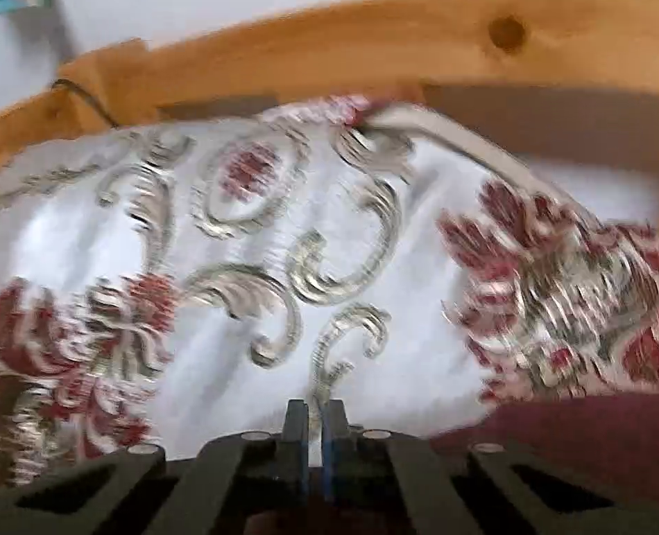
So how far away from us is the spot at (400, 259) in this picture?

25.8 centimetres

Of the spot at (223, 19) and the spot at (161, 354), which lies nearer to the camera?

the spot at (161, 354)

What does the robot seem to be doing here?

Reaching toward patterned fabric

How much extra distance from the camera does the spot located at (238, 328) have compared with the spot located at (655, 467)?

12.3 centimetres

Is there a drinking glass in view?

No

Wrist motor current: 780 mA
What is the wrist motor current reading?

780 mA

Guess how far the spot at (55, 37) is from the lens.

62.5 centimetres

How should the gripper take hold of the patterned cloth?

Pinch a fold gently, without snagging it

